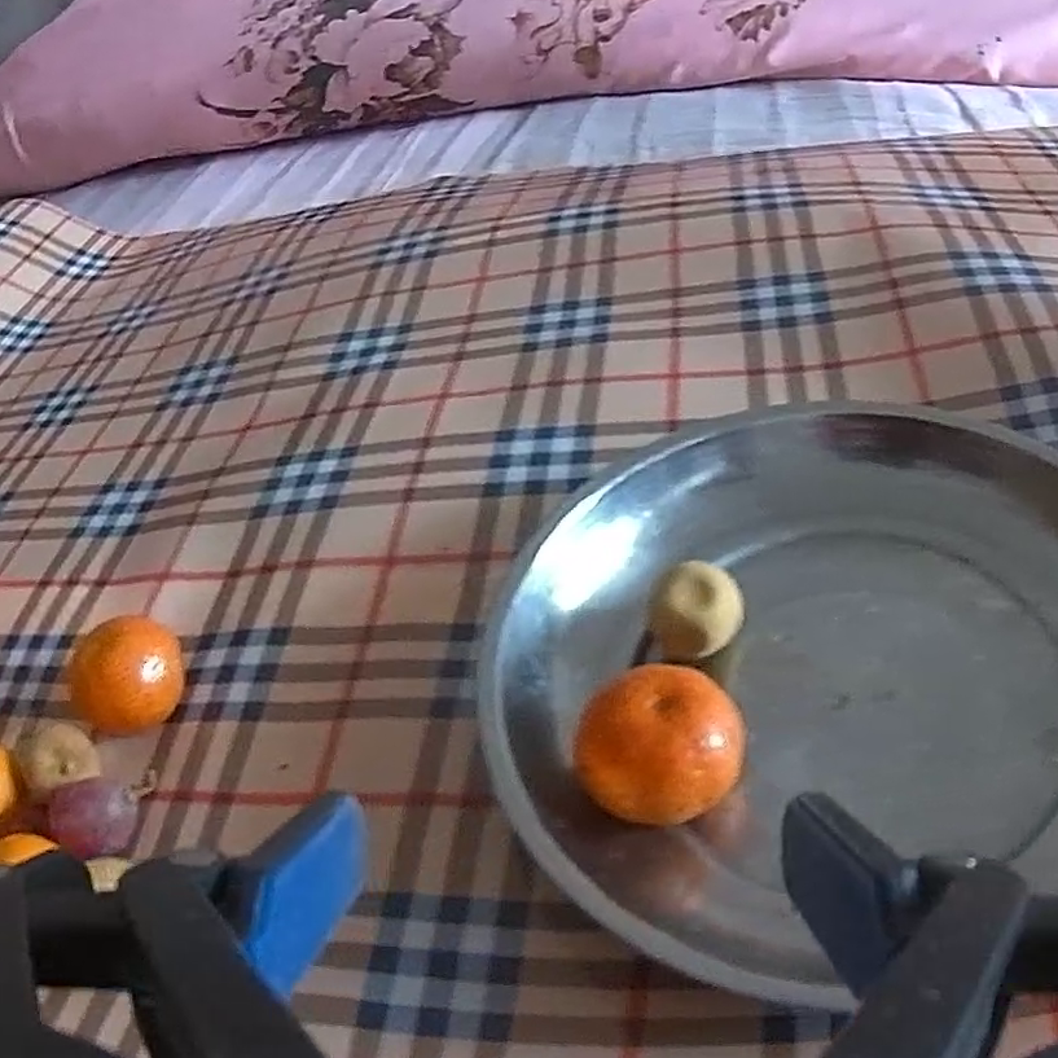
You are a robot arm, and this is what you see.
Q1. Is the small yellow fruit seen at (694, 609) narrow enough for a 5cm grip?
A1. Yep

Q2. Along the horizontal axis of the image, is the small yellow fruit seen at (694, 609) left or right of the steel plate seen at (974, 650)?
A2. Left

